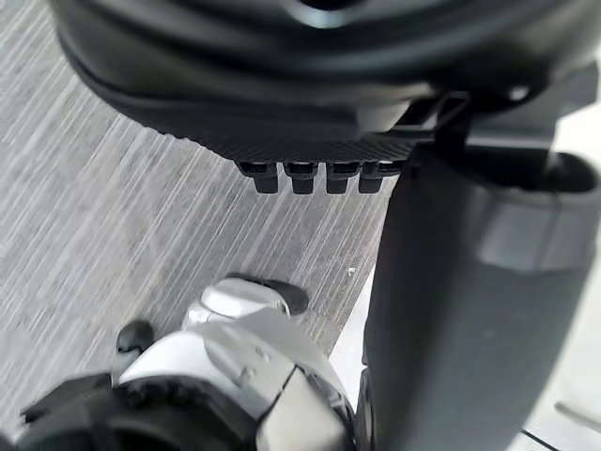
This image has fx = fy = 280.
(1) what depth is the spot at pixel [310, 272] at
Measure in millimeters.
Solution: about 636 millimeters
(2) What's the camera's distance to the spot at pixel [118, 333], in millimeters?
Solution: about 557 millimeters
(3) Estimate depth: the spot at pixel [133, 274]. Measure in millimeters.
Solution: about 558 millimeters
